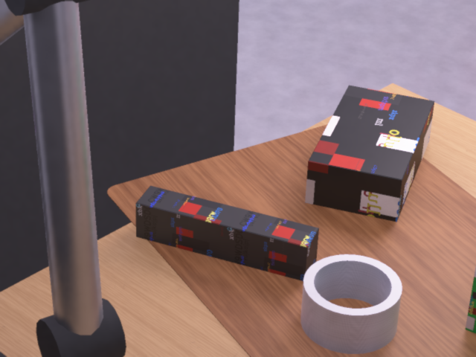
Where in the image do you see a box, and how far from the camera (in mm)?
(227,232), 1349 mm

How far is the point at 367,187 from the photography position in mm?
1428

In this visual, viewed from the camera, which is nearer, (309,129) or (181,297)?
(181,297)

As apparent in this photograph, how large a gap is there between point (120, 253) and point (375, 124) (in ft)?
1.124

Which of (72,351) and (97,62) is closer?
(72,351)

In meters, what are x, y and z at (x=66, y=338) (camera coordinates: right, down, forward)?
(-0.141, 0.131, 1.066)

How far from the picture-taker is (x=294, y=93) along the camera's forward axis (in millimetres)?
3363

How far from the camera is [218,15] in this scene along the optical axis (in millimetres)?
1853

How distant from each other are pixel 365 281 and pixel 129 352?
248 mm

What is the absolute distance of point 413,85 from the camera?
134.64 inches

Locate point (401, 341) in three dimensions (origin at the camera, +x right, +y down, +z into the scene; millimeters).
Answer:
(160, 160, 1270)

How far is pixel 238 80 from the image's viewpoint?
340.9cm

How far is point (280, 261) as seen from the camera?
4.403ft

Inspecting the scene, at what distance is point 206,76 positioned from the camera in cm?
189.0

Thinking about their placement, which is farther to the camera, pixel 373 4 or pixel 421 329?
pixel 373 4

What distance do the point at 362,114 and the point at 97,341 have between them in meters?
0.559

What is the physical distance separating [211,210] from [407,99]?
0.324 meters

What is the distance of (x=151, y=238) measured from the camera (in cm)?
139.3
